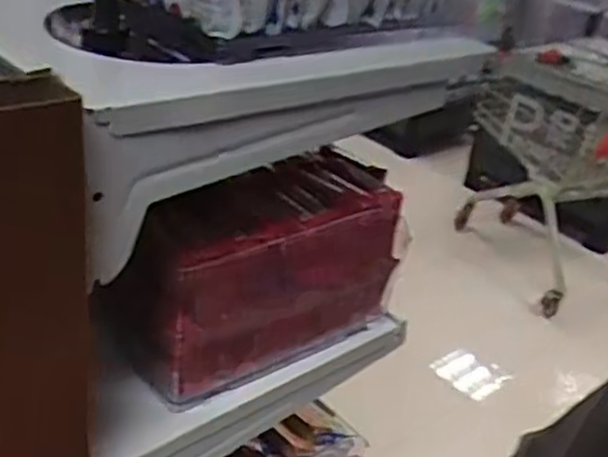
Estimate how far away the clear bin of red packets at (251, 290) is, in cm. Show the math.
Endpoints: (110, 322), (402, 196)
Physical size: about 30.0 cm
Apparent size = sqrt((402 - 110)^2 + (322 - 196)^2) = 318 px
Focal length: about 730 px
Distance from the camera = focal length * physical size / apparent size = 730 * 30.0 / 318 = 68.9 cm
